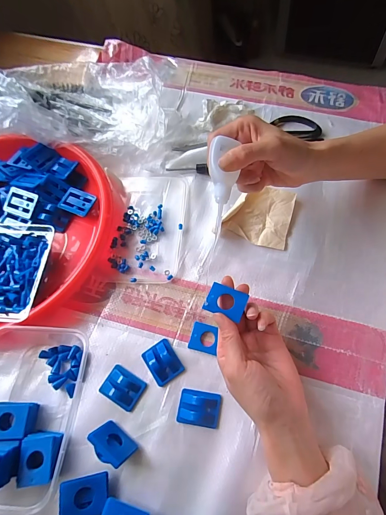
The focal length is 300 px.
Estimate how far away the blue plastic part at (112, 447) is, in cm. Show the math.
Opposite edges: (95, 429), (126, 460)
True size ~ 4.5 cm
Size in the image = sqrt((126 - 95)**2 + (460 - 429)**2) = 44 px
Distance = focal length * true size / size in the image = 300 * 4.5 / 44 = 30.7 cm
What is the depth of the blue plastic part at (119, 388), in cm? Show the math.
Opposite edges: (107, 376), (139, 399)
True size ~ 4.5 cm
Size in the image = sqrt((139 - 107)**2 + (399 - 376)**2) = 39 px
Distance = focal length * true size / size in the image = 300 * 4.5 / 39 = 34.6 cm
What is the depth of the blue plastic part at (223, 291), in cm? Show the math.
Opposite edges: (208, 294), (245, 310)
True size ~ 4.2 cm
Size in the image = sqrt((245 - 208)**2 + (310 - 294)**2) = 40 px
Distance = focal length * true size / size in the image = 300 * 4.2 / 40 = 31.5 cm
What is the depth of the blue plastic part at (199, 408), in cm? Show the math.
Opposite edges: (178, 404), (220, 412)
True size ~ 4.6 cm
Size in the image = sqrt((220 - 178)**2 + (412 - 404)**2) = 43 px
Distance = focal length * true size / size in the image = 300 * 4.6 / 43 = 32.1 cm
